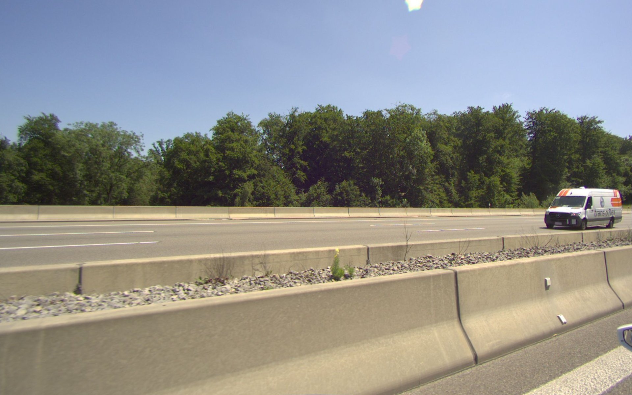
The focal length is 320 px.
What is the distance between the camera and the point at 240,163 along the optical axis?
58.7 m

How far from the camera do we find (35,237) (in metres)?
10.6

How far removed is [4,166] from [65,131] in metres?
11.8

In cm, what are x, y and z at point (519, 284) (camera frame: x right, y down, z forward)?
(237, 96, 380)

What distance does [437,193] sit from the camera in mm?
68388

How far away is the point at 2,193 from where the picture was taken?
56.8 m

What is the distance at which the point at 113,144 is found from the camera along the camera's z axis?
7296 centimetres

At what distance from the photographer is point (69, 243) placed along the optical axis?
31.4 feet

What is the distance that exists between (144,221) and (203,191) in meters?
40.9

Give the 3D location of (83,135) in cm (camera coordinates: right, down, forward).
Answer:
(-4553, -1192, 6279)

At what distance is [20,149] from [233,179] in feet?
150

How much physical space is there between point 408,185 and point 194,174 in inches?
1730

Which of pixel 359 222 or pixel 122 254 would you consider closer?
pixel 122 254

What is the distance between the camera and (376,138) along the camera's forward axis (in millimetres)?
69792

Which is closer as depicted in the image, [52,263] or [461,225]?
[52,263]

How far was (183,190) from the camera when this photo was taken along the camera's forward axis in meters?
58.7

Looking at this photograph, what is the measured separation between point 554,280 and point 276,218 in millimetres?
19299

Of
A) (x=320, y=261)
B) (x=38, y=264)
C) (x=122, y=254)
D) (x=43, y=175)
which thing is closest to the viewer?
(x=320, y=261)

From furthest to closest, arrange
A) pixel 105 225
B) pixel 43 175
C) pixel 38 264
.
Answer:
pixel 43 175 → pixel 105 225 → pixel 38 264

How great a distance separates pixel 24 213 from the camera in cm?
1766

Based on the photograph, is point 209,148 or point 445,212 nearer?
point 445,212

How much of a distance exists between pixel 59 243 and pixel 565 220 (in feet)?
87.1

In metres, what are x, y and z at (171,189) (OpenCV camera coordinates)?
(-26.09, -1.85, 57.54)
